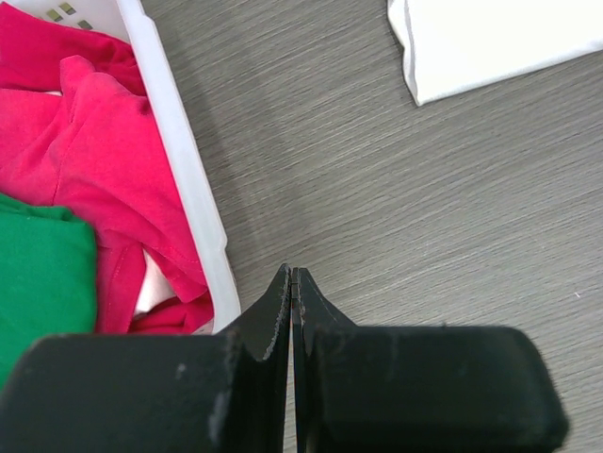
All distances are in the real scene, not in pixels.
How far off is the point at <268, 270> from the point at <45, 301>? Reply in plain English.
The 3D distance between the point at <45, 301> and the point at <268, 270> comes to 145 mm.

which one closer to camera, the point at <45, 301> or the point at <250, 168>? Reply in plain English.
Of the two, the point at <45, 301> and the point at <250, 168>, the one nearest the camera is the point at <45, 301>.

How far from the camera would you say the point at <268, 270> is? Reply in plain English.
The point at <268, 270> has a depth from the camera of 289 mm.

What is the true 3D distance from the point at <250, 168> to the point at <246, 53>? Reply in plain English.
A string stretched from the point at <250, 168> to the point at <246, 53> would measure 99 mm.

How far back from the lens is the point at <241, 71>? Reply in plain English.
In camera coordinates, the point at <241, 71> has a depth of 309 mm.

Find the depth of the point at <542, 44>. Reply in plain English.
Seen from the camera, the point at <542, 44> lies at a depth of 244 mm.

